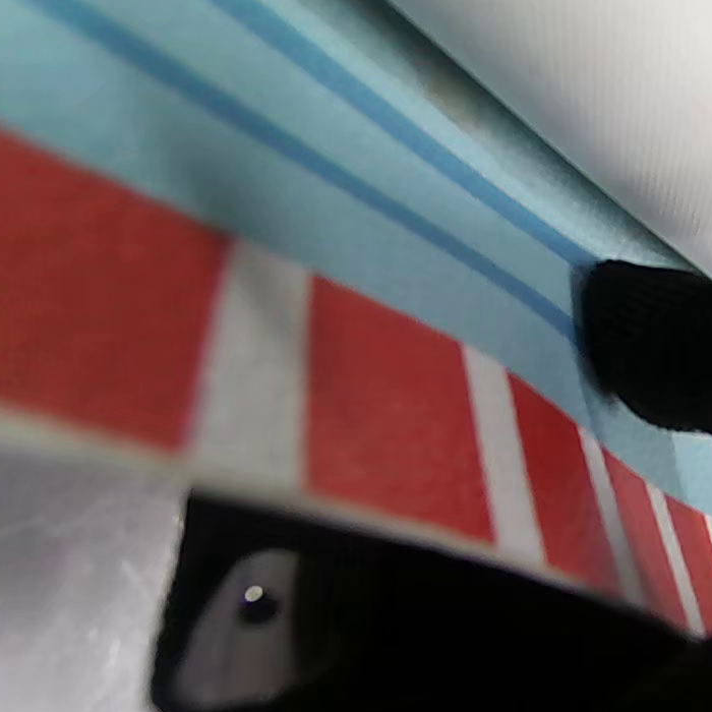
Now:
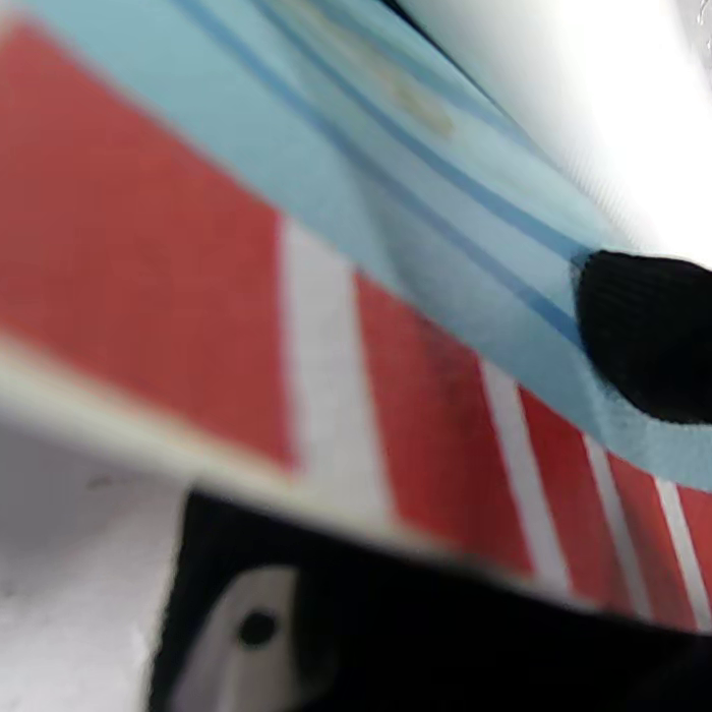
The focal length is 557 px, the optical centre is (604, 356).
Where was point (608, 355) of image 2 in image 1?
on the gripper
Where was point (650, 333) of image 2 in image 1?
on the gripper
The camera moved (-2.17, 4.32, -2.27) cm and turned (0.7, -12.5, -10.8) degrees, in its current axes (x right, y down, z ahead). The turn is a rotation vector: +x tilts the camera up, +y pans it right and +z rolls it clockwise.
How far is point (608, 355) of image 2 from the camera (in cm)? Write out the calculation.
Same point in image 1: it moves with the camera, so can't triangulate
Depth by eye ≈ 9.7 cm
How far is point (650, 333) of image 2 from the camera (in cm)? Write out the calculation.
Same point in image 1: it moves with the camera, so can't triangulate
Depth by eye ≈ 8.8 cm
